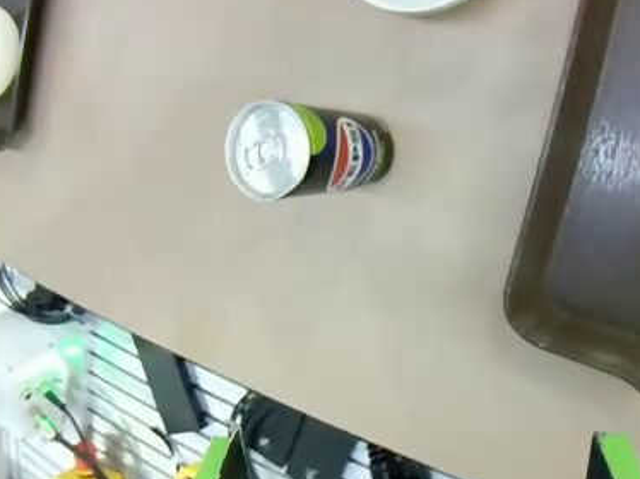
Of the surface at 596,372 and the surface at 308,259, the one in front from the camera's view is the surface at 596,372.
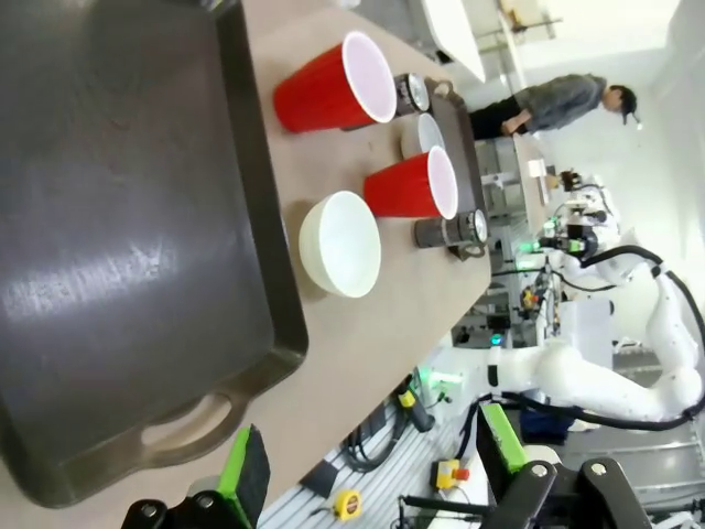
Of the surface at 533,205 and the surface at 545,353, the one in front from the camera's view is the surface at 545,353.
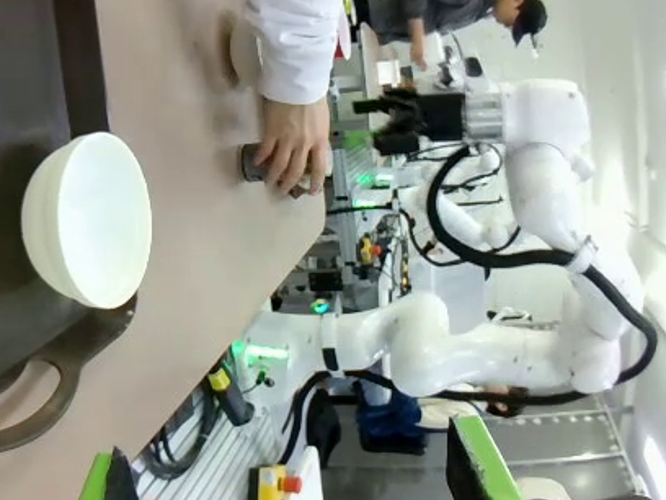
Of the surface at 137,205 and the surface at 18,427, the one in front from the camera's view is the surface at 18,427.
